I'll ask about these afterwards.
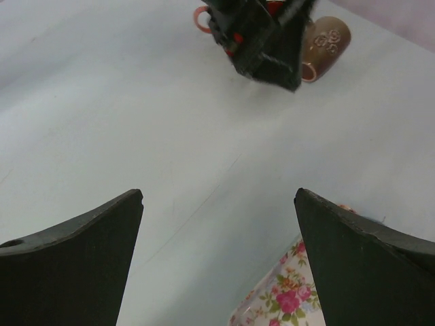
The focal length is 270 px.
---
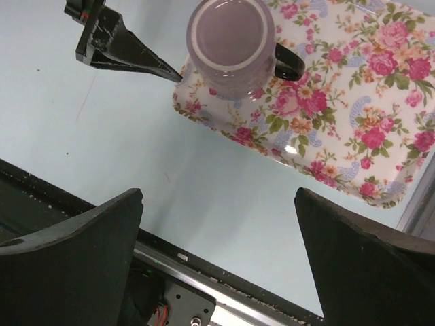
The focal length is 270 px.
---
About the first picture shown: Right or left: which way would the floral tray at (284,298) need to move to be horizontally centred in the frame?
Left
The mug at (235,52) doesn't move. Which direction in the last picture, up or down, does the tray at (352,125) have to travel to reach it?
Up
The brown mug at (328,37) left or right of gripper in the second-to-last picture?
Right
